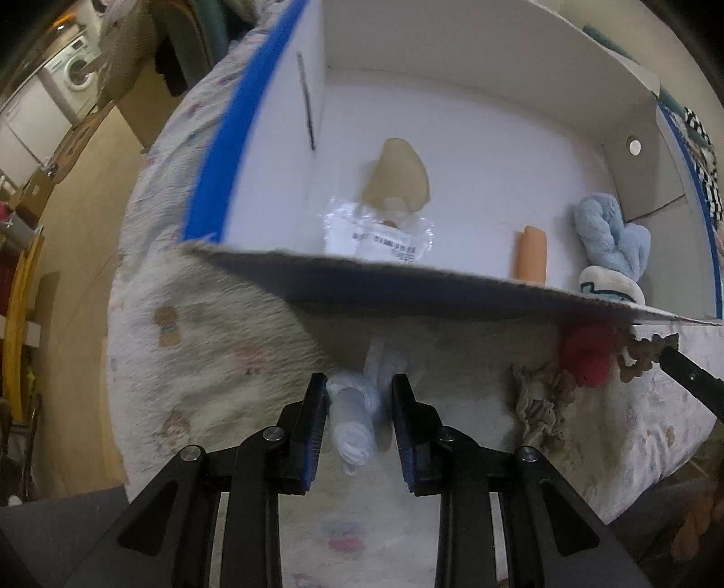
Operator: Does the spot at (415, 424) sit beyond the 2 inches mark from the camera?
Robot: yes
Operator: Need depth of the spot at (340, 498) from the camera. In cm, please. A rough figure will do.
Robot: 14 centimeters
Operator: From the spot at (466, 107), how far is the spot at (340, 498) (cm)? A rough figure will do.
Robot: 31 centimeters
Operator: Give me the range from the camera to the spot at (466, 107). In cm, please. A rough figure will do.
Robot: 19 centimeters
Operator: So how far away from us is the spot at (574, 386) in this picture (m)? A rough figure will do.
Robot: 0.15 meters
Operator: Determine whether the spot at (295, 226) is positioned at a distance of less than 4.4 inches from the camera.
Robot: no
